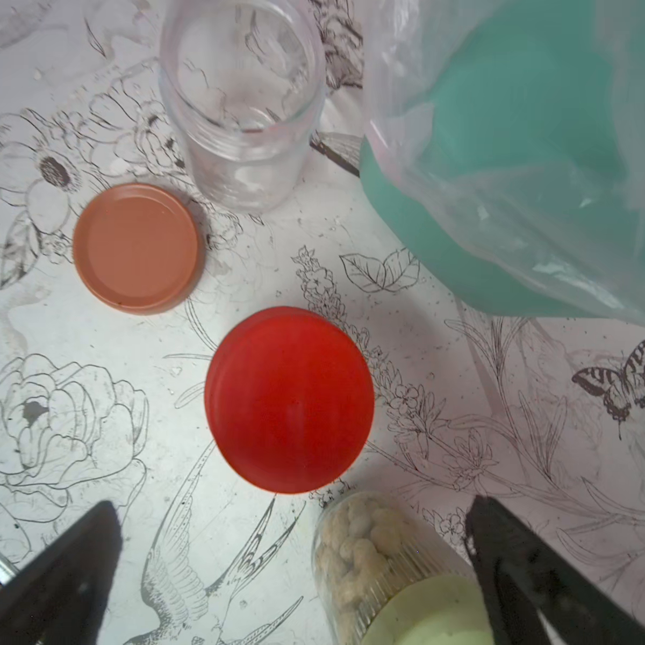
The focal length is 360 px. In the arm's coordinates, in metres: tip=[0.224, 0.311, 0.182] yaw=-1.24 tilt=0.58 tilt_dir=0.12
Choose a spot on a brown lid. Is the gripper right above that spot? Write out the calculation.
Brown lid: at (137, 236)
Going straight down, the gripper lands at: (281, 472)
Offset right in the image ≈ -0.088 m
Offset up in the image ≈ 0.114 m
Image right, in the arm's axes = (cos(yaw), sin(yaw)) = (cos(-1.24), sin(-1.24)) = (0.325, -0.946)
Image up, in the arm's axes = (-sin(yaw), cos(yaw)) = (0.946, 0.325)
Move = offset right · image right + offset up · image up = -0.088 · (0.325, -0.946) + 0.114 · (0.946, 0.325) = (0.079, 0.120) m
New position = tip + move = (0.224, 0.311) + (0.079, 0.120) = (0.303, 0.431) m
Distance to move = √(0.079² + 0.120²) = 0.144 m
Lined up (within 0.02 m)? 0.144 ≥ 0.02, so no
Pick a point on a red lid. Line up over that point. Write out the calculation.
Red lid: at (287, 393)
Going straight down, the gripper lands at: (281, 472)
Offset right in the image ≈ 0.002 m
Offset up in the image ≈ 0.028 m
Image right, in the arm's axes = (cos(yaw), sin(yaw)) = (cos(-1.24), sin(-1.24)) = (0.325, -0.946)
Image up, in the arm's axes = (-sin(yaw), cos(yaw)) = (0.946, 0.325)
Move = offset right · image right + offset up · image up = 0.002 · (0.325, -0.946) + 0.028 · (0.946, 0.325) = (0.027, 0.007) m
New position = tip + move = (0.224, 0.311) + (0.027, 0.007) = (0.251, 0.318) m
Distance to move = √(0.027² + 0.007²) = 0.028 m
Lined up before the move (within 0.02 m)? 0.028 ≥ 0.02, so no
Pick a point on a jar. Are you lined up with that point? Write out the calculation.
Jar: at (241, 50)
Going straight down, the gripper lands at: (281, 472)
Offset right in the image ≈ -0.020 m
Offset up in the image ≈ 0.187 m
Image right, in the arm's axes = (cos(yaw), sin(yaw)) = (cos(-1.24), sin(-1.24)) = (0.325, -0.946)
Image up, in the arm's axes = (-sin(yaw), cos(yaw)) = (0.946, 0.325)
Move = offset right · image right + offset up · image up = -0.020 · (0.325, -0.946) + 0.187 · (0.946, 0.325) = (0.170, 0.080) m
New position = tip + move = (0.224, 0.311) + (0.170, 0.080) = (0.394, 0.391) m
Distance to move = √(0.170² + 0.080²) = 0.188 m
Lined up (within 0.02 m)? 0.188 ≥ 0.02, so no
